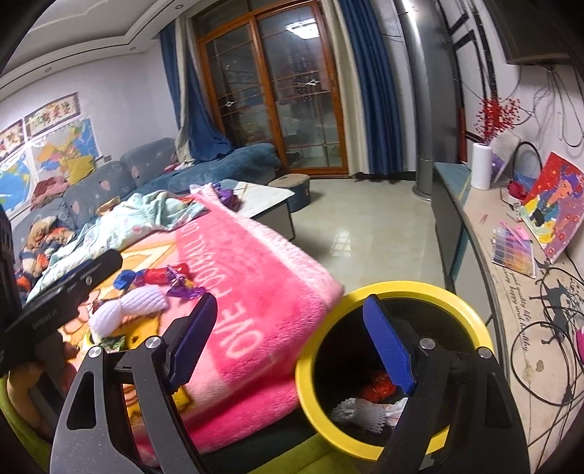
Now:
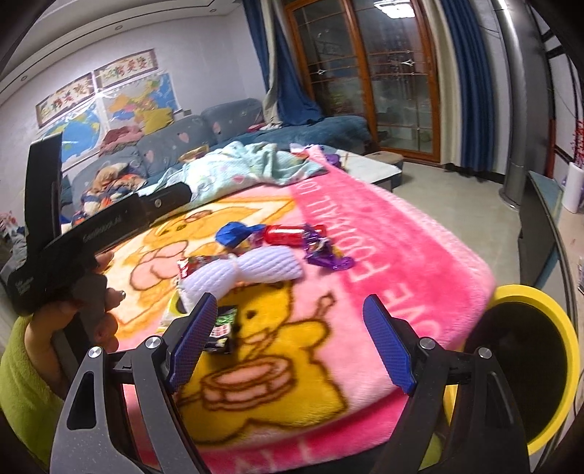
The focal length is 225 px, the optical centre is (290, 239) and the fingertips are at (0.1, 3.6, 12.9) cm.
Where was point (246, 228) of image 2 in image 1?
[133, 274]
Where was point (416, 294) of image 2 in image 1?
[247, 310]
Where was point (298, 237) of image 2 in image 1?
[166, 276]
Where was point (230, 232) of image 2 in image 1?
[121, 278]
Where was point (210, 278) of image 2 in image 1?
[103, 316]
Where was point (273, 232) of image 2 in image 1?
[150, 274]
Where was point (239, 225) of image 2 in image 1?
[128, 272]
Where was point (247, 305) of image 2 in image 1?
[133, 332]
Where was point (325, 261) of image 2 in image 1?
[181, 293]
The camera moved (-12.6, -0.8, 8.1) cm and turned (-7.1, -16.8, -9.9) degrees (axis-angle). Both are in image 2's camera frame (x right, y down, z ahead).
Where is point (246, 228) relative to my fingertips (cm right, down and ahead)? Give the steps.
Same point in image 1: (133, 274)
Lens distortion: too large to triangulate
Estimated depth ≈ 35.6 cm
Right of the camera = (x - centre x) * depth / focal length = (246 - 290) * 35.6 / 225 = -7.0 cm
Down from the camera = (y - centre y) * depth / focal length = (228 - 239) * 35.6 / 225 = -1.7 cm
From the fingertips = (right, down, depth) - fingertips = (-7.0, -1.7, 35.6) - (0.1, 3.6, 12.9) = (-7.1, -5.3, 22.7) cm
Would the fingertips close on that exact spot? no
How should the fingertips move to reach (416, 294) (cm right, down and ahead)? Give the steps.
Same point in image 1: (247, 310)
Lens distortion: too large to triangulate
Estimated depth ≈ 22.0 cm
Right of the camera ≈ 14.3 cm
Down from the camera ≈ 6.2 cm
From the fingertips = (right, down, depth) - fingertips = (14.3, 6.2, 22.0) - (0.1, 3.6, 12.9) = (14.2, 2.6, 9.1) cm
Would the fingertips close on that exact spot? no
